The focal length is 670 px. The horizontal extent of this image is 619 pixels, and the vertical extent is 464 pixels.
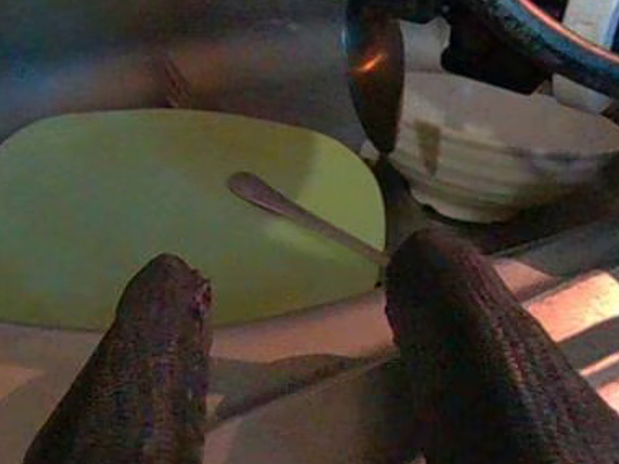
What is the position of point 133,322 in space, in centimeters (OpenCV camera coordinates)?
(-2.1, 1.1, 7.8)

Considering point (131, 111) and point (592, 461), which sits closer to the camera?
point (592, 461)

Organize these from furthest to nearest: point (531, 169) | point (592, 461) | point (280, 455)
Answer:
point (531, 169) → point (280, 455) → point (592, 461)

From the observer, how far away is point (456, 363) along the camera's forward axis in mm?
77

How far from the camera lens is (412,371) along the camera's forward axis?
0.088 metres

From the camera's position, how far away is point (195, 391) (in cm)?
7.7

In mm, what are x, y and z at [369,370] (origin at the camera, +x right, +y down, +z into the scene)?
(10, 22, 108)

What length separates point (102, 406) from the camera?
0.065m

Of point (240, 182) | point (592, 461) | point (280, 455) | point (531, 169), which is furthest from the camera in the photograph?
point (240, 182)

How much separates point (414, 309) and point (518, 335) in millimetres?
19

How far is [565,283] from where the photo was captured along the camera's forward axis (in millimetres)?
136

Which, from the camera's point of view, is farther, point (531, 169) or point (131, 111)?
point (131, 111)

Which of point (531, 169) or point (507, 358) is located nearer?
point (507, 358)

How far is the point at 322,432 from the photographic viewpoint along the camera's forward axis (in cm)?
10.0

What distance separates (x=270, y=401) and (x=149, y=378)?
37 mm

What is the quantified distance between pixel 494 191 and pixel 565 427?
0.903ft

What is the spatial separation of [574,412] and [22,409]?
0.075m

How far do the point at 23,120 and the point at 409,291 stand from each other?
0.358m

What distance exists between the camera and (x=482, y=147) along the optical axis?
0.309 meters

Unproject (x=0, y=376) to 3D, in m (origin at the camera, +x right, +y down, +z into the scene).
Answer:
(-0.048, 0.023, 0.099)

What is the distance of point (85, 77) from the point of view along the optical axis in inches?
16.39

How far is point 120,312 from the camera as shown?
82 millimetres
